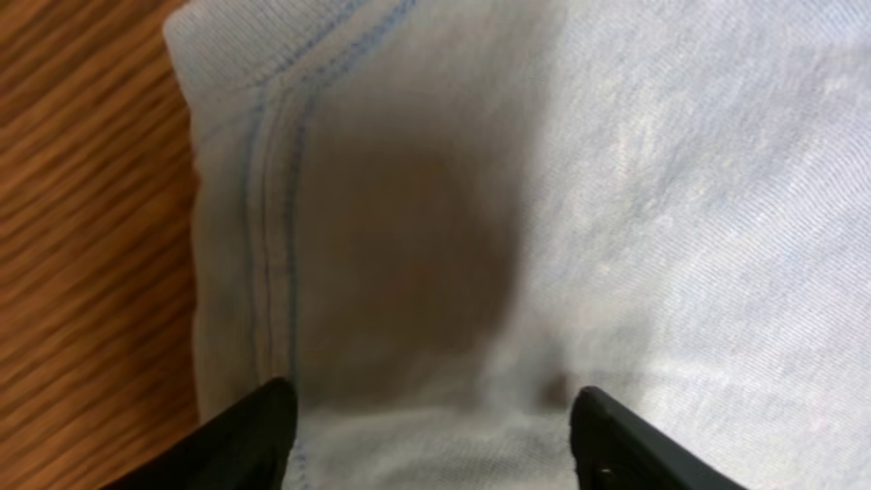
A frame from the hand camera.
gripper axis vs the fabric near 534,203: inside 2.7 centimetres? Return a boolean.
false

What is the projected distance from the fingertips to the fabric near 534,203 along the approach direction? [cm] Number only.
1.9

